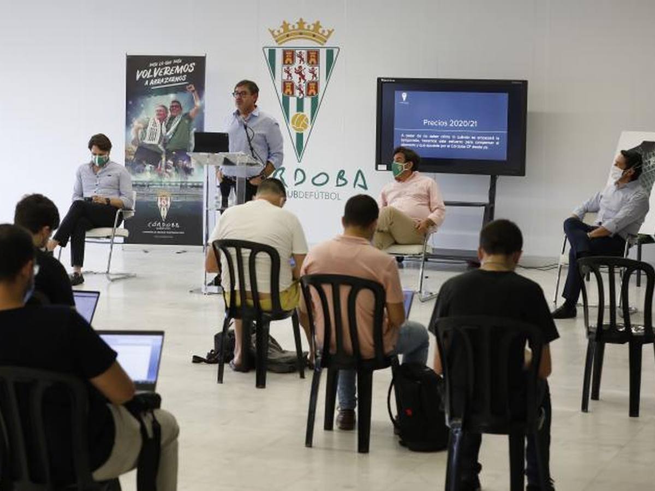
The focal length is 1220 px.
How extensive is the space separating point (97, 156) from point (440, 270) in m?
3.43

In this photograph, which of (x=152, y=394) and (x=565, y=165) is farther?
(x=565, y=165)

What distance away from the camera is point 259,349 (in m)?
6.35

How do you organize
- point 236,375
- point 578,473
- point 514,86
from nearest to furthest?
point 578,473
point 236,375
point 514,86

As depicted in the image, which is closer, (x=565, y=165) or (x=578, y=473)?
(x=578, y=473)

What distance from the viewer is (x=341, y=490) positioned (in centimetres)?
455

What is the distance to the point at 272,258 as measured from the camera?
6178 millimetres

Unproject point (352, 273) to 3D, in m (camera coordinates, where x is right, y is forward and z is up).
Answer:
(0.11, 5.14, -0.12)

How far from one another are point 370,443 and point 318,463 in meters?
0.38

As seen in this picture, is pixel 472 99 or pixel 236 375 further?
pixel 472 99

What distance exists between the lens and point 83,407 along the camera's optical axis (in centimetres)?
315

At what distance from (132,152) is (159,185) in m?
0.48

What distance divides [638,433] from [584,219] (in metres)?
4.28

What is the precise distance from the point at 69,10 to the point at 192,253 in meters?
3.17

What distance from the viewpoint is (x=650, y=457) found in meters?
5.10

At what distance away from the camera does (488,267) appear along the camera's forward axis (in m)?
4.23

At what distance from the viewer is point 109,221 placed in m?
10.7

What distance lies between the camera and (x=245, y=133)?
32.5 feet

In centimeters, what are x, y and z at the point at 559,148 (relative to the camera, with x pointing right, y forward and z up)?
(230, 1215, 96)

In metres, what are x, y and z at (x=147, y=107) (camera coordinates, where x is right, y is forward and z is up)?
(-1.95, 13.12, 1.50)

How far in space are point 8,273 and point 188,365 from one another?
3767mm

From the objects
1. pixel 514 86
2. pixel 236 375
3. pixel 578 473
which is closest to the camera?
pixel 578 473

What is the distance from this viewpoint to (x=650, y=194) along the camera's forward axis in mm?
11044
